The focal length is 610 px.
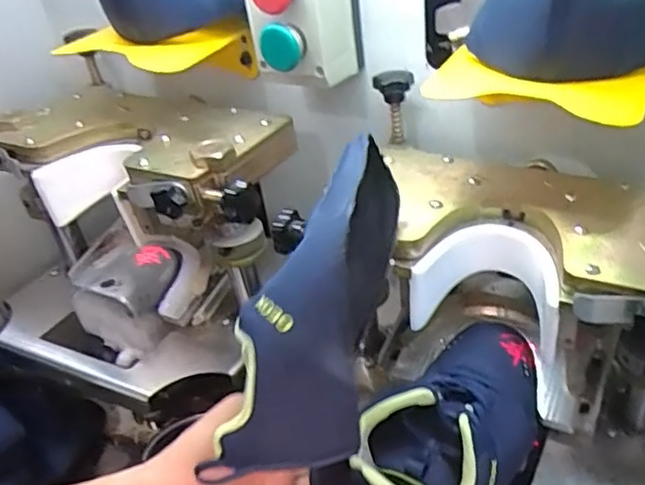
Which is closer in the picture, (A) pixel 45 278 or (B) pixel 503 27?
(B) pixel 503 27

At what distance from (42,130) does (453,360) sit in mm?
473

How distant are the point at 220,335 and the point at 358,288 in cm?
23.2

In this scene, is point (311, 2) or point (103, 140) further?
point (103, 140)

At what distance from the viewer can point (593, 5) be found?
0.383 metres

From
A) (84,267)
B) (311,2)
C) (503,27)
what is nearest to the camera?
(503,27)

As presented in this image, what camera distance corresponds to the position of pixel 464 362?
1.504 feet

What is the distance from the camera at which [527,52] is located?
0.430m

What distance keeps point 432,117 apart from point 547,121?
107mm

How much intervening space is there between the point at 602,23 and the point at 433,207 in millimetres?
169

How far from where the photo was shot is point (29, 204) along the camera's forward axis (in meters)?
0.695

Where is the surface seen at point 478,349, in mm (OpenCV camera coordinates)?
(126, 86, 473)

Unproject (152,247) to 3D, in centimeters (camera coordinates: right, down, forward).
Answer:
(-18.0, 0.7, 68.0)

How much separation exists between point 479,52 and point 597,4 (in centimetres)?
9.6

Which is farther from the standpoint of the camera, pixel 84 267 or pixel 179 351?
pixel 84 267

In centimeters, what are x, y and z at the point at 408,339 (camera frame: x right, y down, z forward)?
(7.7, 8.6, 52.5)

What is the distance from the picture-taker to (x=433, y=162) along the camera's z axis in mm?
533

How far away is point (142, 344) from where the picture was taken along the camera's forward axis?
63.4cm

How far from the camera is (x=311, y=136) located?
68.5 centimetres

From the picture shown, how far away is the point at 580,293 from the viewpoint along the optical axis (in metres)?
0.379

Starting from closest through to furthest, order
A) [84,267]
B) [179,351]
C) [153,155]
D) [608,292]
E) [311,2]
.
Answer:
[608,292], [311,2], [153,155], [179,351], [84,267]

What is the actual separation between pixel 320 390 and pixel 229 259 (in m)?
0.280

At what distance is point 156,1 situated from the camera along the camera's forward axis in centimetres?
57.5
